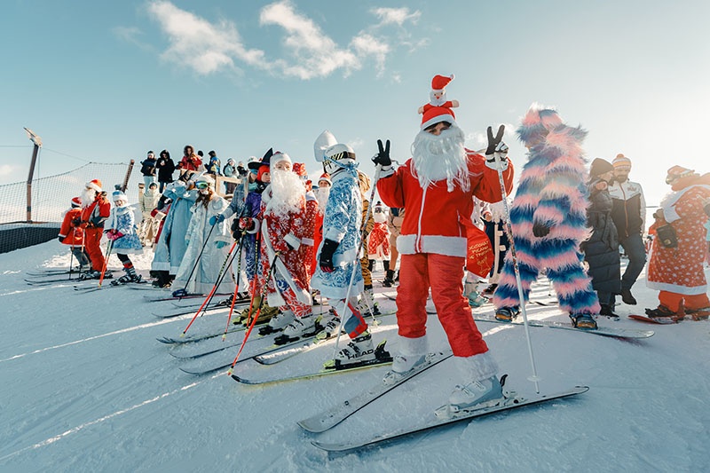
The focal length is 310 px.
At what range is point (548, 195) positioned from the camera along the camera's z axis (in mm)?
3016

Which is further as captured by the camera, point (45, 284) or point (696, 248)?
point (45, 284)

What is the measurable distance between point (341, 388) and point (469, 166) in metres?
1.79

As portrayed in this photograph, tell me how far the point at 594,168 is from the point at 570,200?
114 centimetres

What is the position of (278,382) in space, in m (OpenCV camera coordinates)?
(-0.57, 1.09, 2.34)

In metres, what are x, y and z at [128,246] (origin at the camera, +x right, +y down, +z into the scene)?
(-5.29, 0.23, 7.32)

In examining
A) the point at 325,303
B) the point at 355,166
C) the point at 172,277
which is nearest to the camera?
the point at 355,166

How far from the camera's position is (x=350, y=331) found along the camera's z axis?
2.70 meters

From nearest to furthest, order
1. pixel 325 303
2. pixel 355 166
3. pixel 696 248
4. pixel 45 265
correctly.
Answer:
pixel 355 166
pixel 696 248
pixel 325 303
pixel 45 265

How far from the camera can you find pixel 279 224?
3613 mm

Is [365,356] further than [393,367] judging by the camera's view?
Yes

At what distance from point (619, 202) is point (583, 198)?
198 centimetres

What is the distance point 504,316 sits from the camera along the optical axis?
3.25 m

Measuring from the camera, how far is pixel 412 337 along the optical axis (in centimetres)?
220

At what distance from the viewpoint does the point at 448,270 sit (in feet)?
6.46

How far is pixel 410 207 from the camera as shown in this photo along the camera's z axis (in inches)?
88.1

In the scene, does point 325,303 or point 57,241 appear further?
point 57,241

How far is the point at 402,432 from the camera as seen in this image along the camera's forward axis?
1.60 m

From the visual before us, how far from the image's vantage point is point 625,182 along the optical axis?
173 inches

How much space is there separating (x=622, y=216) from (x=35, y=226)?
17.2 m

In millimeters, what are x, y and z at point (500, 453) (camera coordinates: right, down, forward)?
(675, 1012, 1460)

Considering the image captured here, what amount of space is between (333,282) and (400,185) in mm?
1028

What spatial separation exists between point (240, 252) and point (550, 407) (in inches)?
133
